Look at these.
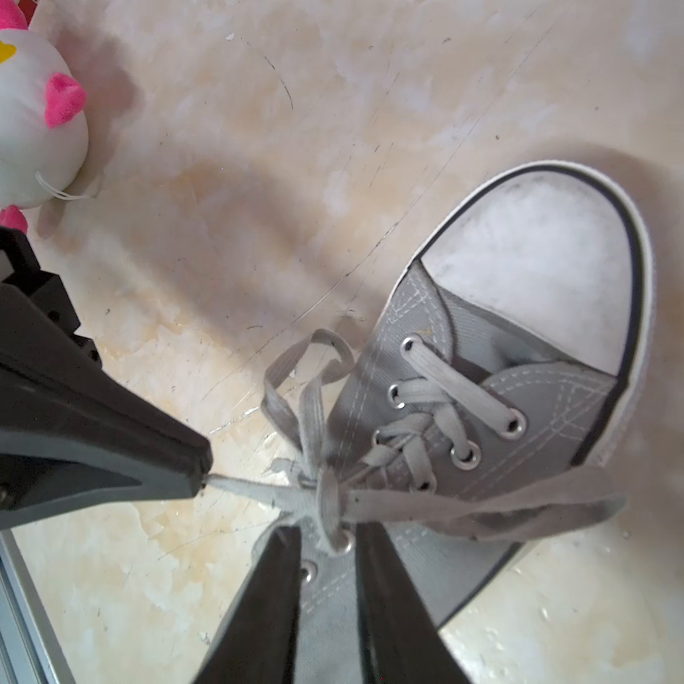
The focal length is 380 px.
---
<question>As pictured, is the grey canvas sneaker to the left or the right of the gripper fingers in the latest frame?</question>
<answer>right</answer>
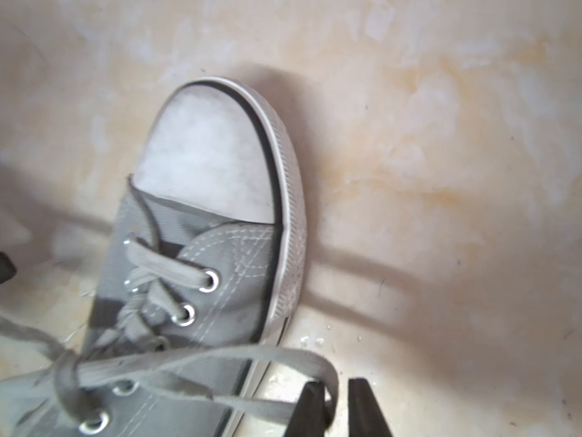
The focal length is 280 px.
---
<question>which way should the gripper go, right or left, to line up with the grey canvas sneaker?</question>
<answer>left</answer>
